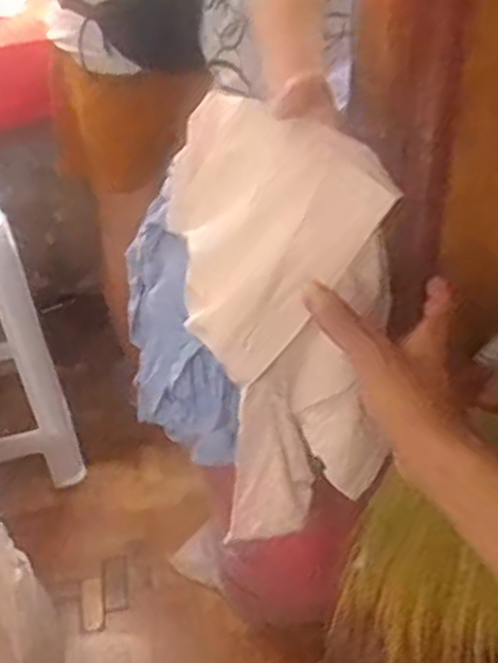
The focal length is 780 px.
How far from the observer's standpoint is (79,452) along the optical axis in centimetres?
183.3

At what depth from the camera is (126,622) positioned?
1445 millimetres

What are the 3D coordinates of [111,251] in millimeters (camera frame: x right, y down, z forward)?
(-306, -171, 1738)

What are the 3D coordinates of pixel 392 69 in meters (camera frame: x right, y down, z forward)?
(0.111, -0.205, 0.673)

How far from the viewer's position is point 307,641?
1.36 metres

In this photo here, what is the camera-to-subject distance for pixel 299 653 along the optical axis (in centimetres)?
135.8

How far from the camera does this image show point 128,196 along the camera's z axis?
65.28 inches

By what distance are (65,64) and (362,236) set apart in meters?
1.11

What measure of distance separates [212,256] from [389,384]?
22.0 cm

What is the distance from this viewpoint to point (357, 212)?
0.62 meters

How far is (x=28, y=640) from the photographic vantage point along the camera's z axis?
918mm

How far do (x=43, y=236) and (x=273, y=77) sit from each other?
1.58 metres

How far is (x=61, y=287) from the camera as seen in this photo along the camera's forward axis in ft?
8.29

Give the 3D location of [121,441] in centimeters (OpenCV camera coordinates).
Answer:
(-31.2, 27.0, 186.7)

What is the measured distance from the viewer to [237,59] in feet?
3.98

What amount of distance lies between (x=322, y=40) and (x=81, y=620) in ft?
3.59
